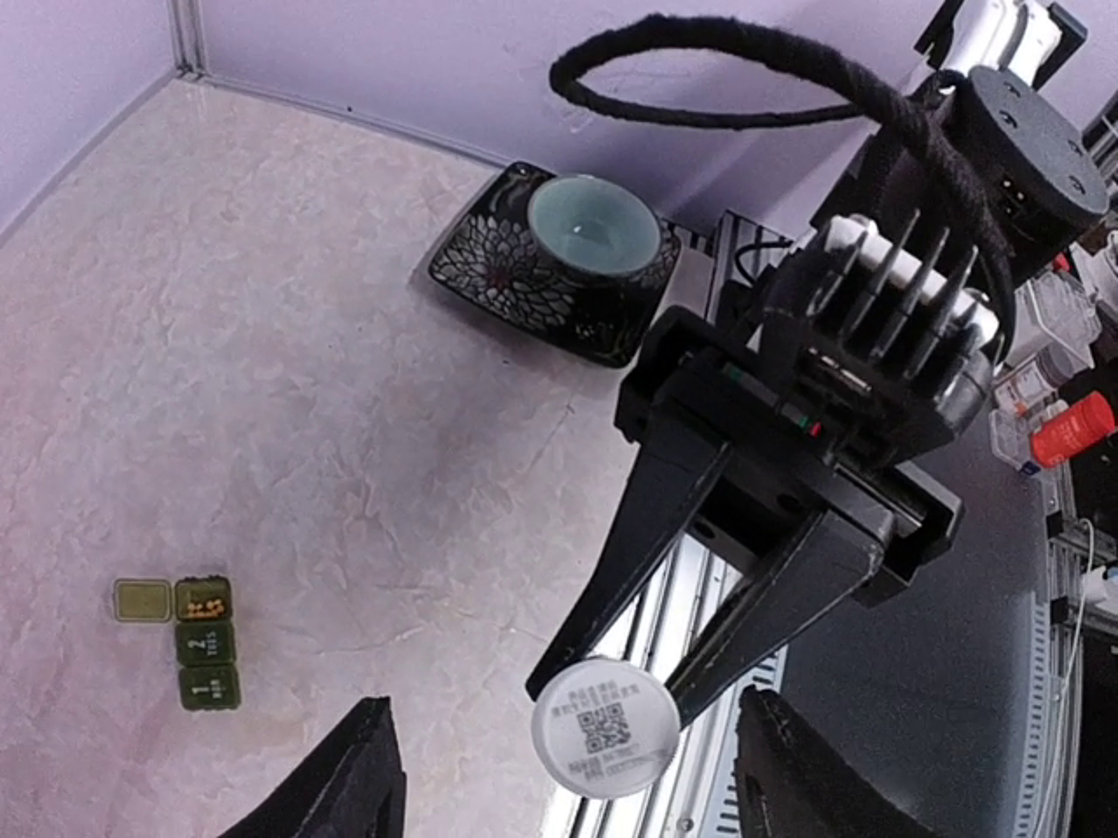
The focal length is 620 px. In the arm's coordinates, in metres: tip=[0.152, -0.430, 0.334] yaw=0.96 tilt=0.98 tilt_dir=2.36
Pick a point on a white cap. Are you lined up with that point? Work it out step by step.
White cap: at (603, 720)
Spot straight below the gripper: (560, 725)
Gap right in the picture ≈ 0.007 m
Gap up in the picture ≈ 0.000 m
Picture right, in the arm's axes = (cos(yaw), sin(yaw)) = (cos(0.96), sin(0.96)) = (0.574, 0.819)
Picture up, in the arm's axes = (-sin(yaw), cos(yaw)) = (-0.819, 0.574)
Move = gap right · picture right + gap up · picture up = 0.007 · (0.574, 0.819) + 0.000 · (-0.819, 0.574) = (0.004, 0.006) m
Goal = tip + move = (0.152, -0.430) + (0.004, 0.006) = (0.156, -0.424) m
Distance to move = √(0.004² + 0.006²) = 0.007 m
Lined up (within 0.02 m)? 0.007 < 0.02, so yes
